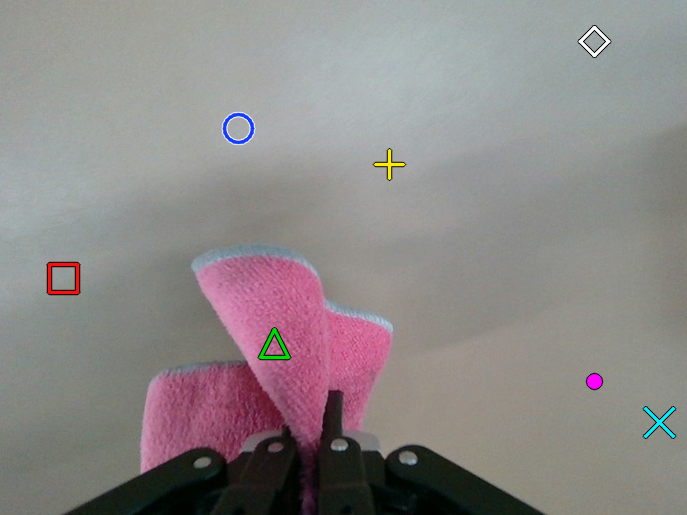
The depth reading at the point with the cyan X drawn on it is 41.3 centimetres.
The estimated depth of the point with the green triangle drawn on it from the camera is 14.1 centimetres.
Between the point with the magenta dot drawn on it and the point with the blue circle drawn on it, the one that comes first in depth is the point with the blue circle drawn on it.
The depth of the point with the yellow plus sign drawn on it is 32.5 centimetres.
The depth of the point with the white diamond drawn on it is 31.1 centimetres.
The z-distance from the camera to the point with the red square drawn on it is 33.0 centimetres.
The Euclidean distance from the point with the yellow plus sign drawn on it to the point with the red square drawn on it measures 27.5 centimetres.
